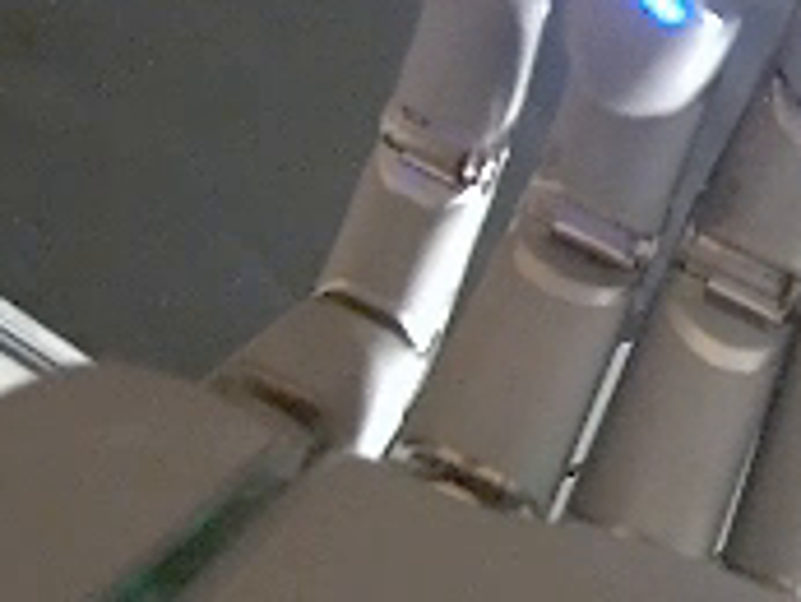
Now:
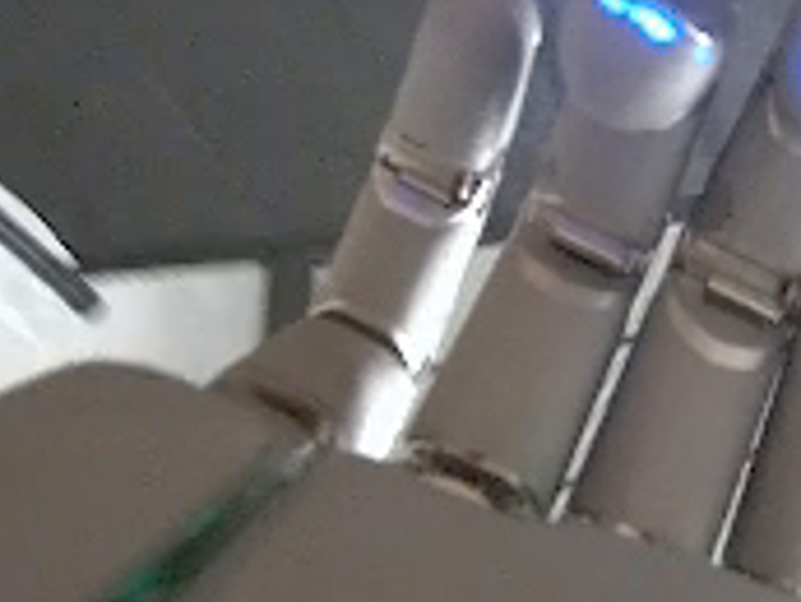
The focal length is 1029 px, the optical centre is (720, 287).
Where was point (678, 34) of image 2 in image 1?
moved
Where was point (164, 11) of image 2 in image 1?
[246, 189]
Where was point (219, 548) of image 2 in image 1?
on the gripper
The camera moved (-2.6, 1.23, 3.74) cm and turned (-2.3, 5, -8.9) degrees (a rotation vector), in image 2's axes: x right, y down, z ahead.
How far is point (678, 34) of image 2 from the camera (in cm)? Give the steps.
Same point in image 1: it moved, so can't triangulate
Depth ≈ 10.8 cm
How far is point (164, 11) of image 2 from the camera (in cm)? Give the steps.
Same point in image 1: (246, 189)
Lens distortion: small, but non-square pixels can throw off triangulation
Depth ≈ 60.3 cm
